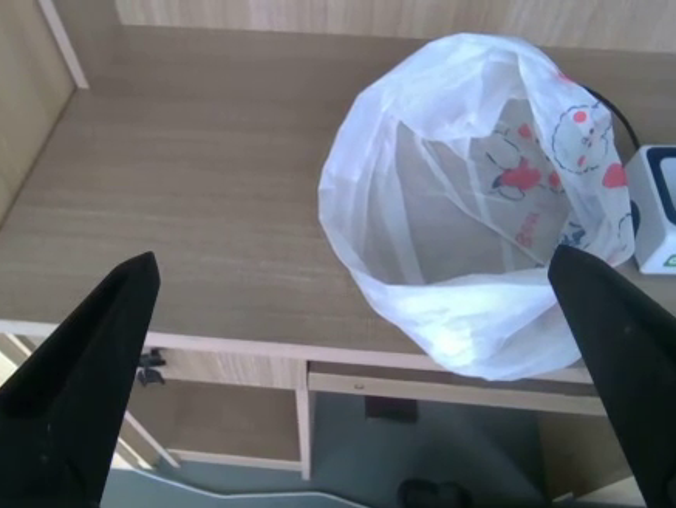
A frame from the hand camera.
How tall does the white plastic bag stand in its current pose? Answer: approximately 115 mm
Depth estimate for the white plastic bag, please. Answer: approximately 535 mm
